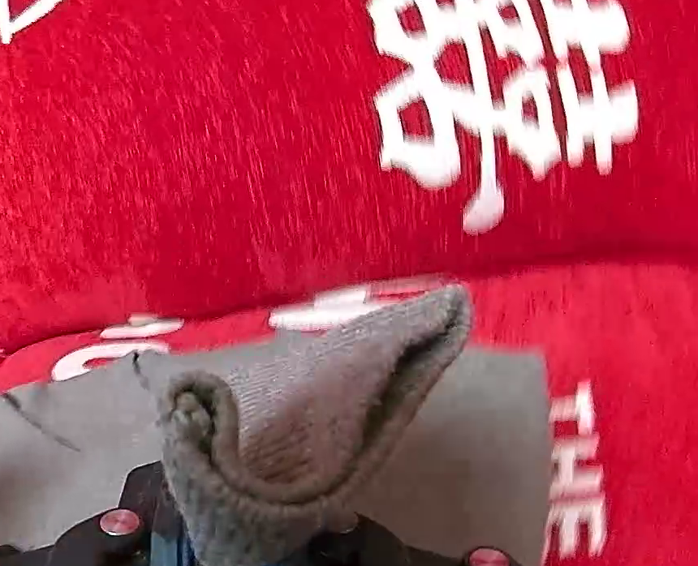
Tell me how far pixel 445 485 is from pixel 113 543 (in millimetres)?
176

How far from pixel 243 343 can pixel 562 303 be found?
0.233 meters

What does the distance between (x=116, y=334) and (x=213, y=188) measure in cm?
20.3

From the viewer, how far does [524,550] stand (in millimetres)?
173

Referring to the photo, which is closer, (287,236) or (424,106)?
(424,106)

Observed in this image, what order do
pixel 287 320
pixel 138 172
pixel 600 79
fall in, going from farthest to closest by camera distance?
pixel 287 320
pixel 138 172
pixel 600 79

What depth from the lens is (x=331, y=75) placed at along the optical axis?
11.84 inches

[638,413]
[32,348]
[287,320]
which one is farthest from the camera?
[32,348]

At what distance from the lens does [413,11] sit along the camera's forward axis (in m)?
0.283

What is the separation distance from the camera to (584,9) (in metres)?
0.271

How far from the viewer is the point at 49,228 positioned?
0.367 m

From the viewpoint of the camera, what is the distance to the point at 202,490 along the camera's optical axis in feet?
0.205

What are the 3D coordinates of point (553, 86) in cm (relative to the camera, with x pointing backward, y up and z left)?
(-28.5, 12.3, -13.7)

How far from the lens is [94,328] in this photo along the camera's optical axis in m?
0.454

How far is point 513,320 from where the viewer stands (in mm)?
324

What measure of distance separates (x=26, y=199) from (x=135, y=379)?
18.7cm

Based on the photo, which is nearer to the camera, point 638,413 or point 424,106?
point 638,413

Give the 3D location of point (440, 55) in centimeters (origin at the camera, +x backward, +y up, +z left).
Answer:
(-28.8, 14.0, -6.3)

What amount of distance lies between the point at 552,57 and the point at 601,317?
16.6 centimetres

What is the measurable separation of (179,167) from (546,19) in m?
0.274

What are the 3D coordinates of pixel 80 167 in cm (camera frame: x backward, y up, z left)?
(-34.3, 9.3, 20.4)

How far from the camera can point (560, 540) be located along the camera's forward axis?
18.5cm

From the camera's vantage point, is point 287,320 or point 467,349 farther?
point 287,320
